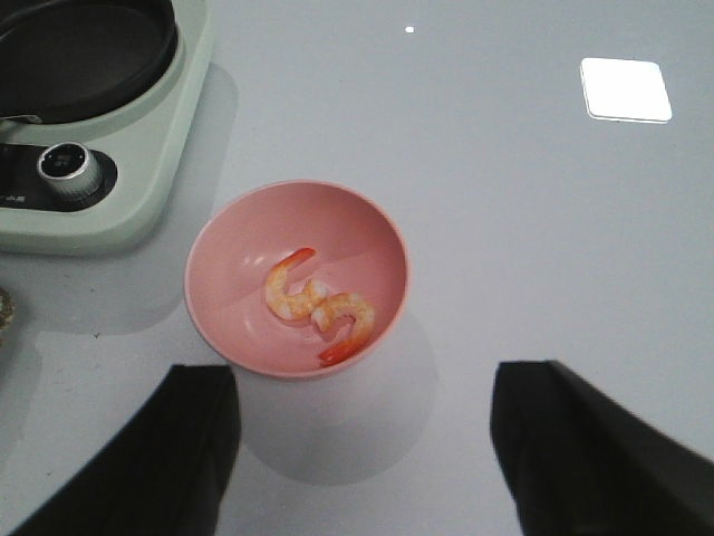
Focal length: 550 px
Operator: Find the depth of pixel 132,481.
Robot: 0.080m from the camera.
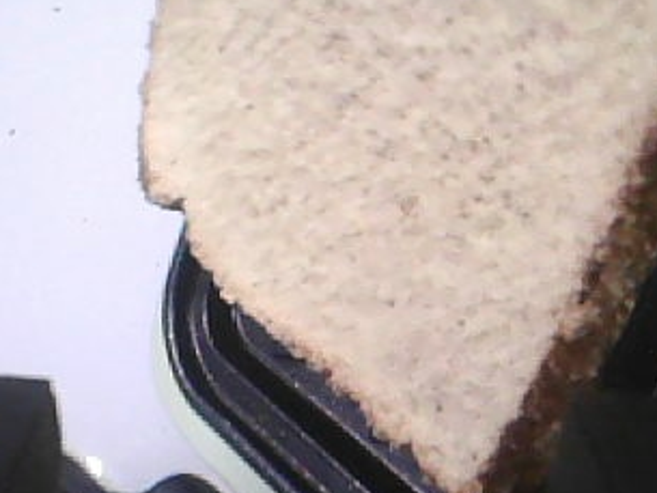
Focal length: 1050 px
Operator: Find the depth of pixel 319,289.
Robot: 0.207m from the camera.
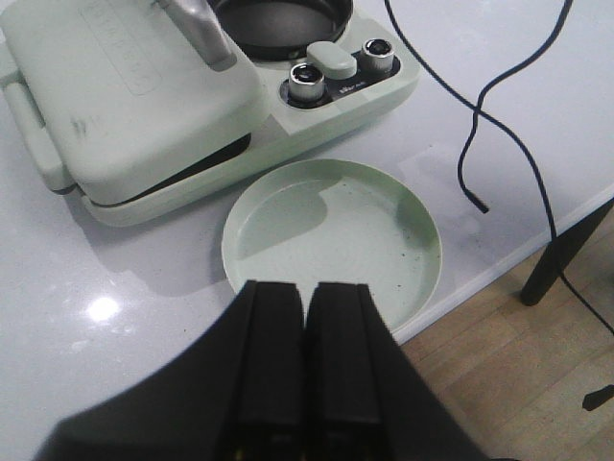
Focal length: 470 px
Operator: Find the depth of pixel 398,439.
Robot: 0.067m from the camera.
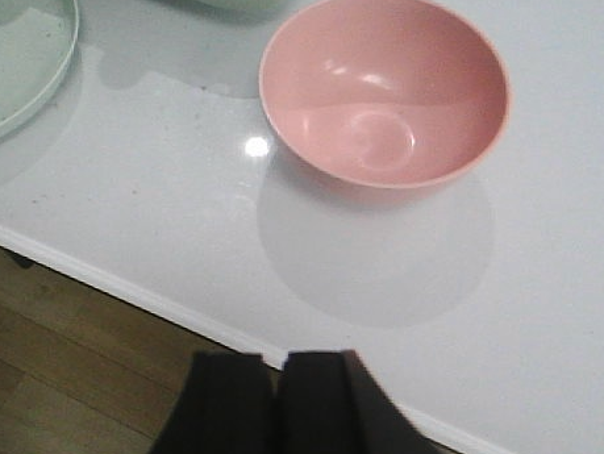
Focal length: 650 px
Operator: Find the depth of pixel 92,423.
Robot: 1.058m from the camera.
